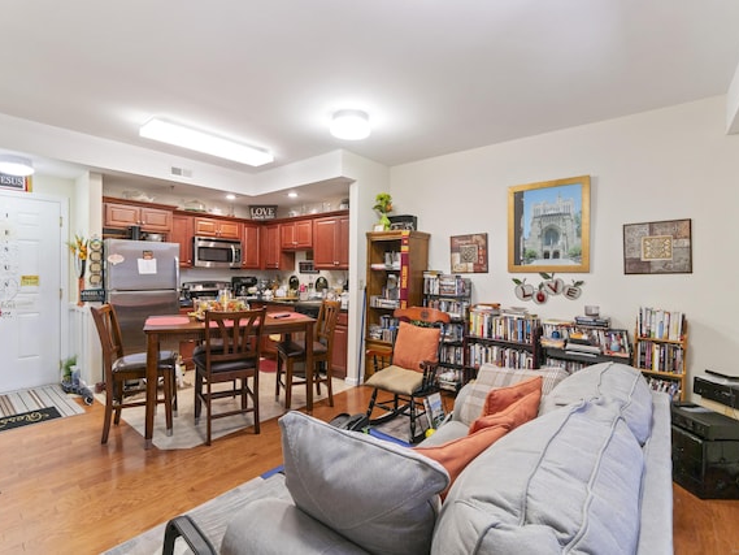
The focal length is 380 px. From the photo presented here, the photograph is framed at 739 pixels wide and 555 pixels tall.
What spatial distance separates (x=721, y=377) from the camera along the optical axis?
2.76 meters

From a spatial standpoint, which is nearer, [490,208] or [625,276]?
[625,276]

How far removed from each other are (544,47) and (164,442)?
12.5ft

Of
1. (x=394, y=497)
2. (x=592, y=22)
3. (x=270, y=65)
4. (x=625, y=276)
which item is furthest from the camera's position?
(x=625, y=276)

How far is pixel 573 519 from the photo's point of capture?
0.66 meters

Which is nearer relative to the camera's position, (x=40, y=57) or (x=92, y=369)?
(x=40, y=57)

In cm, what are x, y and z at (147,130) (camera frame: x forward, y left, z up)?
(337, 203, 134)

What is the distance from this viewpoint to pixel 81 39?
2.24 metres

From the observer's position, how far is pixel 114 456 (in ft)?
8.58

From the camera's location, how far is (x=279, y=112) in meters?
3.23

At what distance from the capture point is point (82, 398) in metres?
3.77

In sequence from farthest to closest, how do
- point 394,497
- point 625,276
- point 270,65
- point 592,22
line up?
point 625,276, point 270,65, point 592,22, point 394,497

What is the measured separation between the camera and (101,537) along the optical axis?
1847 millimetres

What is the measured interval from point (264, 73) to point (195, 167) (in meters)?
2.38

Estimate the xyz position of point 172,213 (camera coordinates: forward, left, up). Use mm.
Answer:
(4880, 2605, 841)

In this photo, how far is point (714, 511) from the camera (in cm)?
224

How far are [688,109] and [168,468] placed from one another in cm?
476

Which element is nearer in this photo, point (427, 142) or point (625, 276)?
point (625, 276)

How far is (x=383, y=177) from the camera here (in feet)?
15.8

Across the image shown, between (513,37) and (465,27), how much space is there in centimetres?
32

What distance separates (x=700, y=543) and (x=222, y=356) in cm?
308

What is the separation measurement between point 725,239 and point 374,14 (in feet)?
10.1

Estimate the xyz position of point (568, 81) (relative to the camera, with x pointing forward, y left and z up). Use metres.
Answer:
(2.77, -1.44, 1.43)
